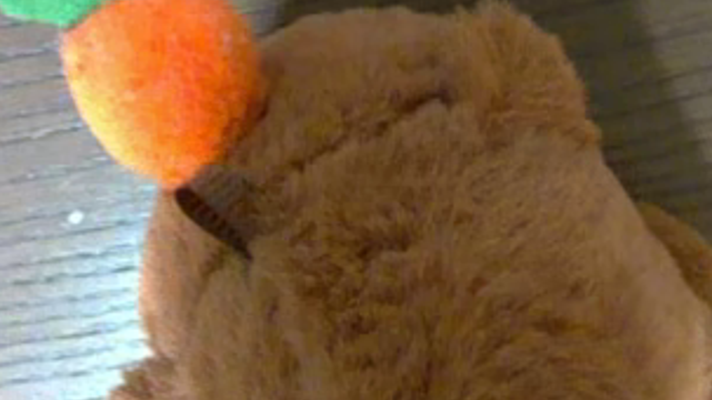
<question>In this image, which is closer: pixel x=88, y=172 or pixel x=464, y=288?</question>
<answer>pixel x=464, y=288</answer>
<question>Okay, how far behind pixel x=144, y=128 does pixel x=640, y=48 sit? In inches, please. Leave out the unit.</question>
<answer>1.2</answer>
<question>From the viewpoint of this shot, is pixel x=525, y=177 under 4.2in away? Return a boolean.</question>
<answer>true</answer>
